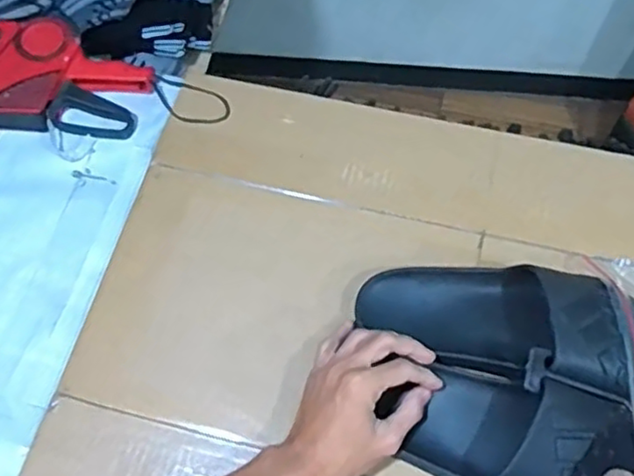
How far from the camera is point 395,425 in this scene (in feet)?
1.799

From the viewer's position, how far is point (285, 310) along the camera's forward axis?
2.138ft

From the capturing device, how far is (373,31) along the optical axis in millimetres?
1882

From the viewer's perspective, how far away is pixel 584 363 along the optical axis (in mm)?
544

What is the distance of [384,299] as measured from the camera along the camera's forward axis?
24.17 inches

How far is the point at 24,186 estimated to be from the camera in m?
0.722

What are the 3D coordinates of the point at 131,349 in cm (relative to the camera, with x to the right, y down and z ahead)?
(-17.9, 10.8, 64.0)

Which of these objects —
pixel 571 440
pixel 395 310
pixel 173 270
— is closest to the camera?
pixel 571 440

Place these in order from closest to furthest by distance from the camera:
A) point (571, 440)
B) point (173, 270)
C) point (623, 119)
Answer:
point (571, 440) < point (173, 270) < point (623, 119)

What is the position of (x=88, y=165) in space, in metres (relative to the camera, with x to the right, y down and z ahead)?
(-0.251, -0.079, 0.727)

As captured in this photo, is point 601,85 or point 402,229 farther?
point 601,85

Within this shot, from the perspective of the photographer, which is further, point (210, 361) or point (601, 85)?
point (601, 85)

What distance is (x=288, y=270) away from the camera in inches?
26.17

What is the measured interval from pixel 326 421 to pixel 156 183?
0.315 m

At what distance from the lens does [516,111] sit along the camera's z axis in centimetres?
189.8

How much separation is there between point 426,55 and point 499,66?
0.681 ft

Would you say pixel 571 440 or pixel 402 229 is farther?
pixel 402 229

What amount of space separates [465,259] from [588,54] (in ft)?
4.475

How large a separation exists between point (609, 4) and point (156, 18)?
1272mm

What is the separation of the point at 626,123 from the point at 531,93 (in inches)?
12.19

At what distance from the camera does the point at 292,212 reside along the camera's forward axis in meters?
0.681

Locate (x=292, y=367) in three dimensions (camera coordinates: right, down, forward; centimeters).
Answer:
(-2.3, 12.2, 62.8)

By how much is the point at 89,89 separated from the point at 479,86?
1.417 meters
